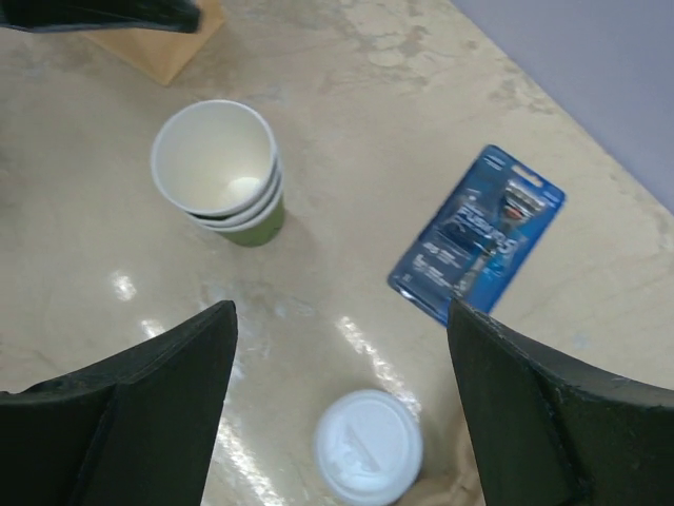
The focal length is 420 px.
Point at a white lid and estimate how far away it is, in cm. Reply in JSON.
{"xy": [369, 443], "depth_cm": 36.1}
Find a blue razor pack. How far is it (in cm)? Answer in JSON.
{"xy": [467, 255], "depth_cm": 42.6}
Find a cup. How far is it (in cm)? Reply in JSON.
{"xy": [214, 160], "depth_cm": 36.5}
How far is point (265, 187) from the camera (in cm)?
31.4
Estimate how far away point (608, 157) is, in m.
0.459
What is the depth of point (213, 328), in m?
0.120
